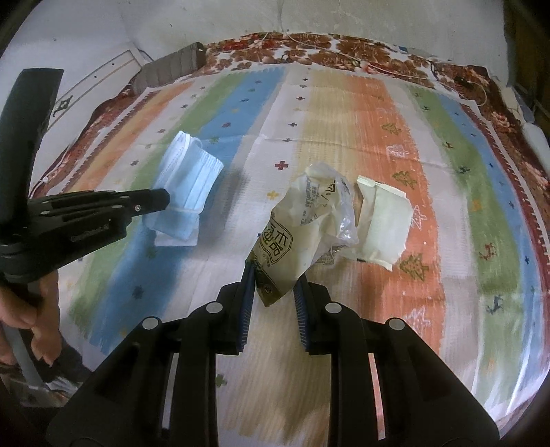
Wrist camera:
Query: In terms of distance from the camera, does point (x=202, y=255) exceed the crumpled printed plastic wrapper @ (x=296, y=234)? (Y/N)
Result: Y
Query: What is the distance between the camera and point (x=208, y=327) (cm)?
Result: 6.6 centimetres
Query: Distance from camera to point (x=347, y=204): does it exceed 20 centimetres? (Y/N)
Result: N
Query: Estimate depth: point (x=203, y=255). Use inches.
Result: 9.6 inches
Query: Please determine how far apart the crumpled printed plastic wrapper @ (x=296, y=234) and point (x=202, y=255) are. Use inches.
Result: 7.1 inches
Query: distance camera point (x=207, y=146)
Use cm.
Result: 36.8 centimetres
